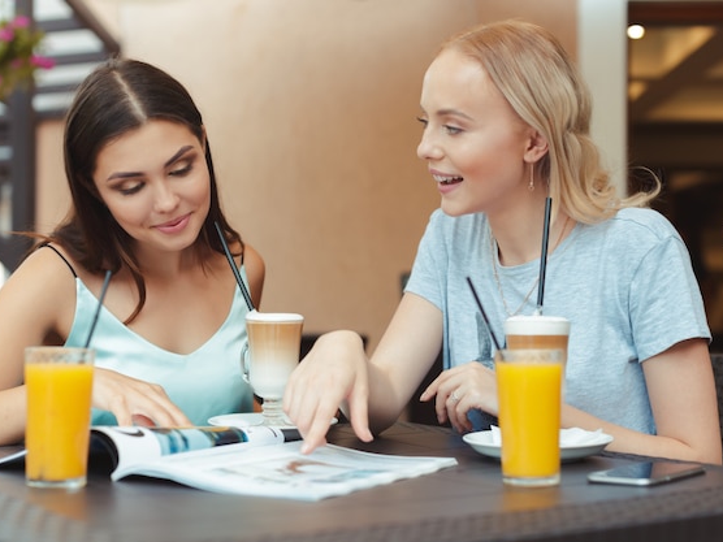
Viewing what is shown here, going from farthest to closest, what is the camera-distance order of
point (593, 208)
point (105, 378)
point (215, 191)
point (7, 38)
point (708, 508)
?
1. point (7, 38)
2. point (215, 191)
3. point (593, 208)
4. point (105, 378)
5. point (708, 508)

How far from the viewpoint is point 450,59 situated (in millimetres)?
1855

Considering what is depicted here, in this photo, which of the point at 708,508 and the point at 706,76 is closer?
the point at 708,508

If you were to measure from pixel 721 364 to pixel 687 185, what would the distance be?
440 centimetres

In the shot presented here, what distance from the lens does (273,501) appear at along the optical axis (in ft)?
3.48

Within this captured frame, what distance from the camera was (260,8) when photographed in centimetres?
578

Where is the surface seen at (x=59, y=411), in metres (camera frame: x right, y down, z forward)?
(-0.32, 0.15, 1.14)

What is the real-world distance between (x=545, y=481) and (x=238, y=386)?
100 centimetres

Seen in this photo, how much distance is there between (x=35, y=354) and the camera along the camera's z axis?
1166 mm

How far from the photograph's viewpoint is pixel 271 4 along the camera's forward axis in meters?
5.76

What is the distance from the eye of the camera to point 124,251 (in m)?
2.12

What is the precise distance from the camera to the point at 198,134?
6.84 feet

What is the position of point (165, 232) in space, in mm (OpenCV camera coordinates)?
(-350, -70, 1955)

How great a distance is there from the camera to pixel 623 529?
0.97 meters

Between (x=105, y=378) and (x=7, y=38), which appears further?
(x=7, y=38)

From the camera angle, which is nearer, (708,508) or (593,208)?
(708,508)

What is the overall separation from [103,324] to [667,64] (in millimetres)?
4145

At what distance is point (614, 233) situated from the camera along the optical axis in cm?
183

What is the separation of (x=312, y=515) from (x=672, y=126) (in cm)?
549

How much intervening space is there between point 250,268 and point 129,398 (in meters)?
0.82

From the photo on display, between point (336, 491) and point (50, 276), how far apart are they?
1.05 meters

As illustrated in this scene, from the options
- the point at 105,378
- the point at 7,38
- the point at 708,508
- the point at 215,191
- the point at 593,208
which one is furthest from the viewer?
the point at 7,38

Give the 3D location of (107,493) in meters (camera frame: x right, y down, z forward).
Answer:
(-0.26, 0.23, 1.11)
